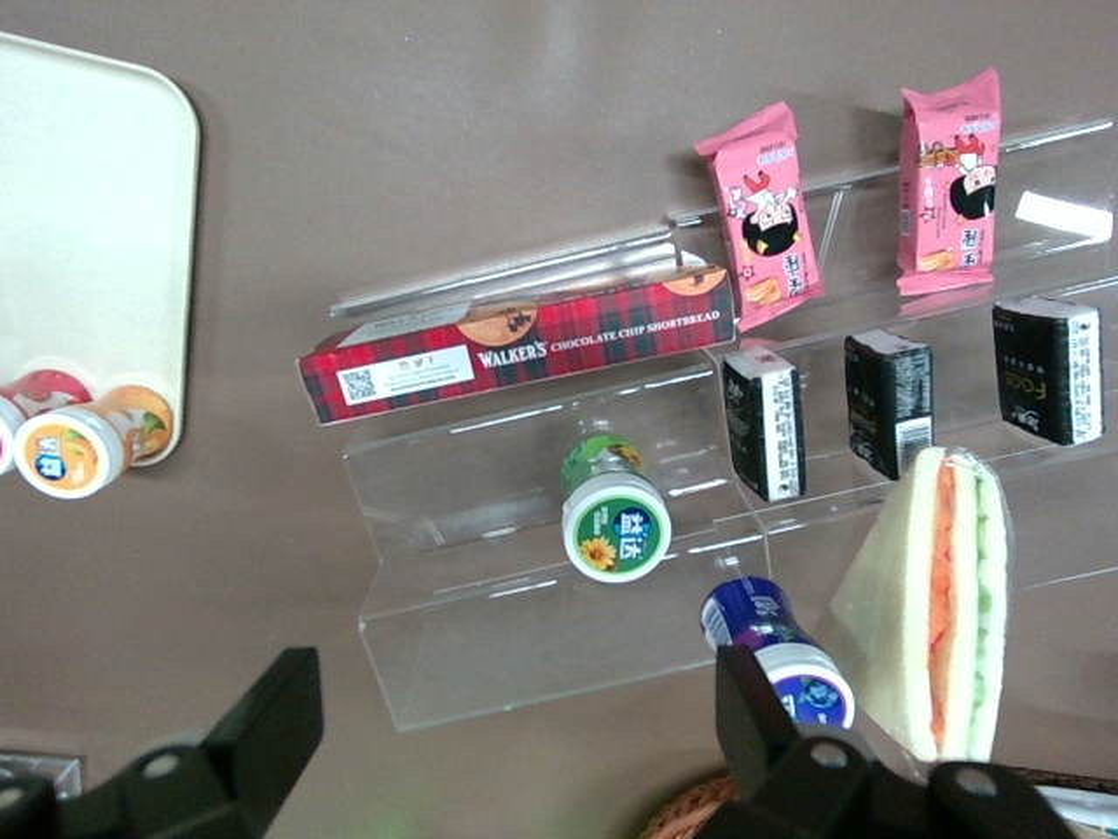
**Question:** How far does the blue-capped jar at [776, 647] lie from the point of view of this shot? Roughly is fine. Say it as you would aloud.
**Answer:** thirty-one centimetres

**Question:** Can I get the width of the green-lidded jar at [617, 521]? Roughly is fine. Say it as you would aloud.
**Answer:** five centimetres

**Question:** Distance between the tray at [88, 210] and the green-lidded jar at [617, 521] please
Roughly is fine. Say it as you would aloud.
**Answer:** forty centimetres

**Question:** Any idea how far the sandwich at [944, 602] is from the red biscuit box at [523, 346]? Roughly is fine. Say it as you would aloud.
**Answer:** twenty-four centimetres

**Question:** Identify the one closer to the camera: the tray at [88, 210] or the green-lidded jar at [617, 521].
**Answer:** the green-lidded jar

